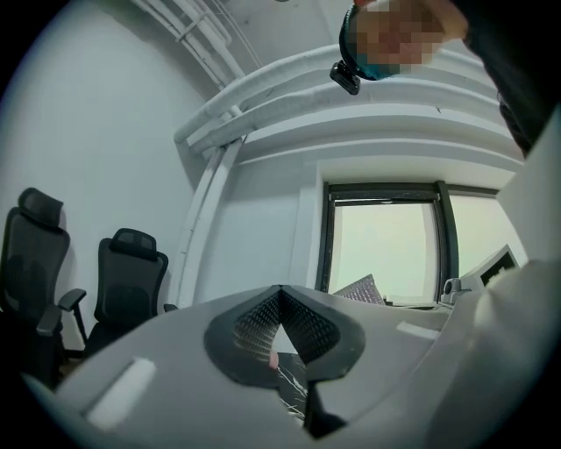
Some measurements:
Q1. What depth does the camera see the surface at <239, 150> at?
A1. I'd estimate 110 cm.

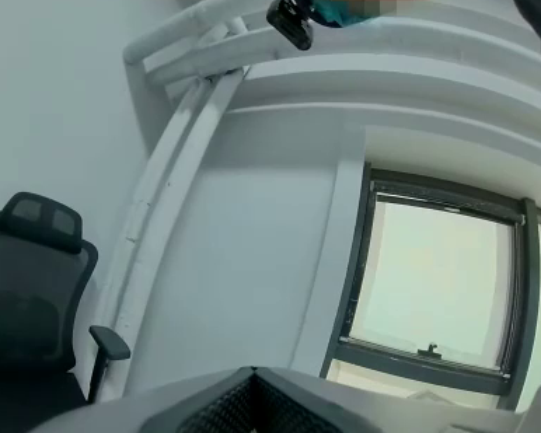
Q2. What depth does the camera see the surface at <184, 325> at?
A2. I'd estimate 75 cm.

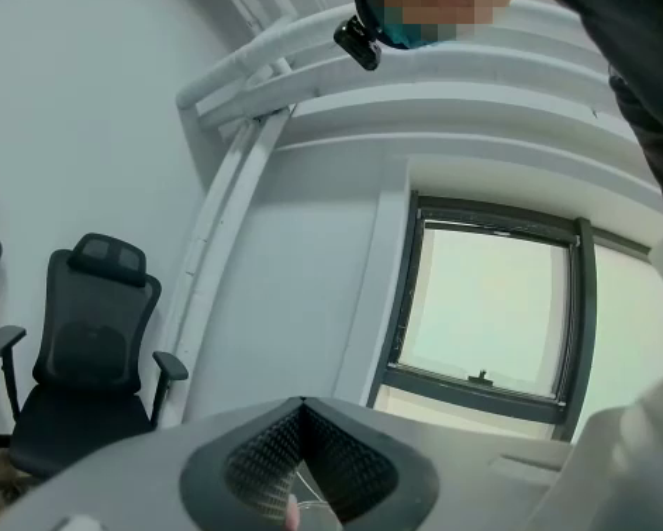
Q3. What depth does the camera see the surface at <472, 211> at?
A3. I'd estimate 99 cm.

